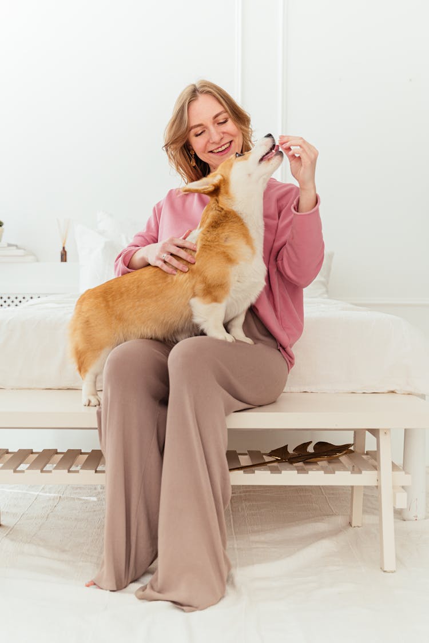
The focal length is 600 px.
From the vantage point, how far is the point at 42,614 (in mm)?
1210

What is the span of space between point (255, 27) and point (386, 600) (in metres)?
3.38

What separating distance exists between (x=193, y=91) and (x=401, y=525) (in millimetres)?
1437

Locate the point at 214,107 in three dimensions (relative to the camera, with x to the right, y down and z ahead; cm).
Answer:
(0, -63, 178)

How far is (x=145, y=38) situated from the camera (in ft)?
12.1

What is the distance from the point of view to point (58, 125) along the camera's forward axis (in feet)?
12.2

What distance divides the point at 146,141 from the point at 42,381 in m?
2.34

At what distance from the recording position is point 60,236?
3688 millimetres

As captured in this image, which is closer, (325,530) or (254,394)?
(254,394)

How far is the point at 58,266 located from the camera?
354 centimetres

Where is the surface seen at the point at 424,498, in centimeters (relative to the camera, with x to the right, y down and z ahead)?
(65, 54, 186)

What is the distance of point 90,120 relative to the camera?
12.2 feet

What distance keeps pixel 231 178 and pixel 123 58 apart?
102 inches

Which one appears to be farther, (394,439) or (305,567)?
(394,439)

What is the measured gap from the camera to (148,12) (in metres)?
3.65

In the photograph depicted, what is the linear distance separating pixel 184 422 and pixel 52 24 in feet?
10.8

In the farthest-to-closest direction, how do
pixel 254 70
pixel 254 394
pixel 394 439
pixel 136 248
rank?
pixel 254 70, pixel 394 439, pixel 136 248, pixel 254 394

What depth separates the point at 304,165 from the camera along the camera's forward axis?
143 centimetres

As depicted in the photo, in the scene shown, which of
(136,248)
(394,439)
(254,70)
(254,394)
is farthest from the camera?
(254,70)

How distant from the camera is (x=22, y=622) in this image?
3.87 feet

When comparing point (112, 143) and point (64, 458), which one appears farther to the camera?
point (112, 143)

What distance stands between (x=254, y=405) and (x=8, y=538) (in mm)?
804

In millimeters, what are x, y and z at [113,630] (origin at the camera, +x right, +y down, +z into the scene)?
(-190, 583, 1141)
